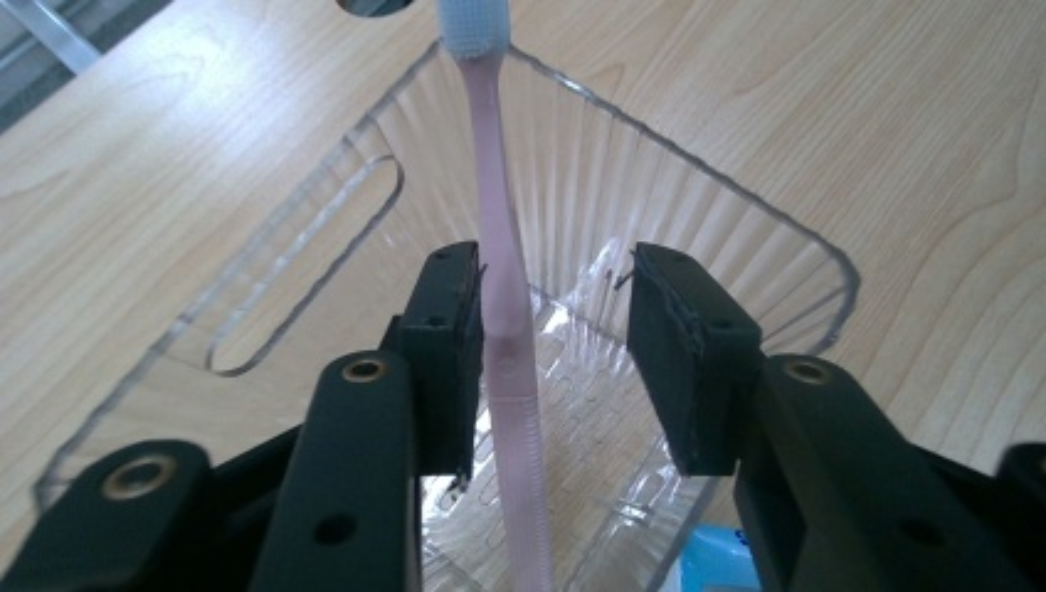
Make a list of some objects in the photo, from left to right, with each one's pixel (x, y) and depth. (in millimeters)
- clear plastic basket: [326, 275], 218 mm
- blue plastic package: [714, 556], 159 mm

